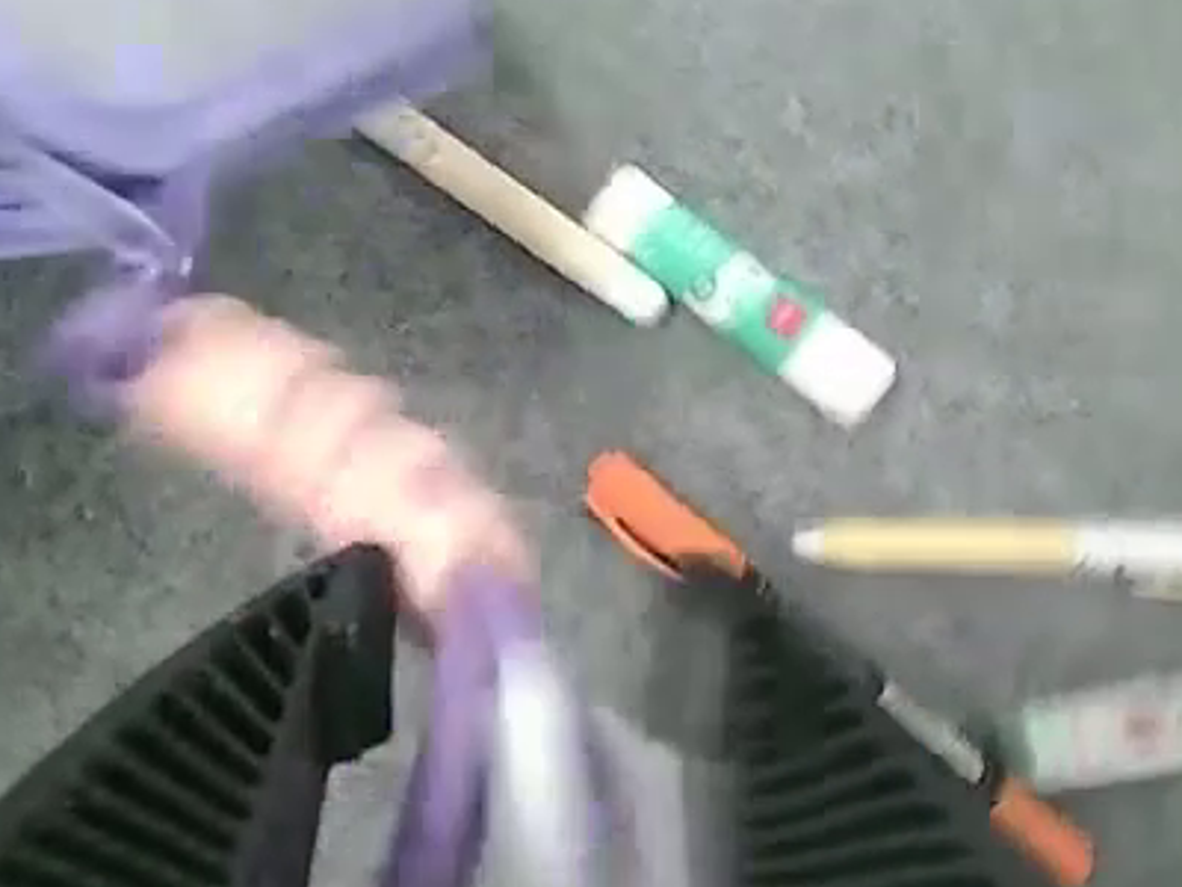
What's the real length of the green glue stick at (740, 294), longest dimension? 85 millimetres end to end.
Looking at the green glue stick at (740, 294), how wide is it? Something like 20 millimetres.
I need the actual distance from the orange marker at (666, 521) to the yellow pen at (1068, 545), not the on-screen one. About 97 millimetres.
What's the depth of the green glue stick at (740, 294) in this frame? Close to 328 millimetres.
